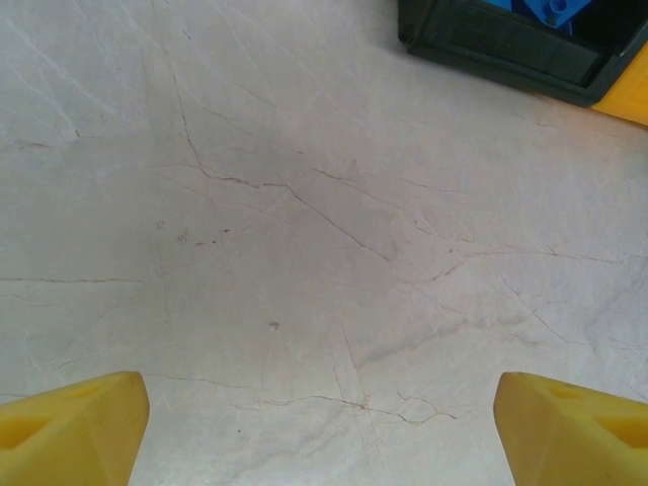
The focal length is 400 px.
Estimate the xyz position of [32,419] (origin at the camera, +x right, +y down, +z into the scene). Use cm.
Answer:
(-5.0, 3.1, 6.9)

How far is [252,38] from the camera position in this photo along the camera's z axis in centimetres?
17.9

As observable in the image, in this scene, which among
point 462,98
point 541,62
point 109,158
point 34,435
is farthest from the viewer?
point 462,98

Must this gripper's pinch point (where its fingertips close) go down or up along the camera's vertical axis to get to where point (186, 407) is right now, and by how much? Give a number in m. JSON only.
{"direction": "down", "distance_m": 0.026}

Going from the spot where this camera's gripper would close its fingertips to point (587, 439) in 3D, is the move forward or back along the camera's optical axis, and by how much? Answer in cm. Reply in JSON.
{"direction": "back", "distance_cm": 3.0}

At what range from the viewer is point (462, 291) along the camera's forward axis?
8.02 inches

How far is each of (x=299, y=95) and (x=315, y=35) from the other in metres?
0.034

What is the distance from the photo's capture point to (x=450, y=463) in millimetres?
187

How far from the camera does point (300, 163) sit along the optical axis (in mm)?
180

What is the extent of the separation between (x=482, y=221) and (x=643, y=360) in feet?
0.488

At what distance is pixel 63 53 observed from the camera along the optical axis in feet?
0.491

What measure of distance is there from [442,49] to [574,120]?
138mm

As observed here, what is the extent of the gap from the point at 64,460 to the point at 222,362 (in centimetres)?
9.2

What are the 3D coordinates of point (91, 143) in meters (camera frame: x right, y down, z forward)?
(-0.086, -0.038, 0.149)

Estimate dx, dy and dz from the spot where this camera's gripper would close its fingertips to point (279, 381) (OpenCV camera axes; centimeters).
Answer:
(-1.6, 2.1, 7.0)

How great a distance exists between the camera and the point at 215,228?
0.531 ft

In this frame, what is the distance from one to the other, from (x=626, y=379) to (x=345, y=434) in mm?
190

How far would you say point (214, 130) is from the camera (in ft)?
0.549

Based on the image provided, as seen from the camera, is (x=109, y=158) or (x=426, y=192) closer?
(x=109, y=158)

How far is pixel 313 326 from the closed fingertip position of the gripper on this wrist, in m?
0.079

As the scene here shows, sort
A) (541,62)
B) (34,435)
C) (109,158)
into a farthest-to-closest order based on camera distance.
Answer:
1. (541,62)
2. (109,158)
3. (34,435)

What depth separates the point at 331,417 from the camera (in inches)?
6.65

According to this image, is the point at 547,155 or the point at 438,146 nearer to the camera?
the point at 438,146

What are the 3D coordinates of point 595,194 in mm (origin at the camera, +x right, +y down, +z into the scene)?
(179, -32, 254)

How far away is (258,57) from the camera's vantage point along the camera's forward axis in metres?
0.179

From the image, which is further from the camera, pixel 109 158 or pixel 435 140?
pixel 435 140

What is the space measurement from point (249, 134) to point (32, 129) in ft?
0.262
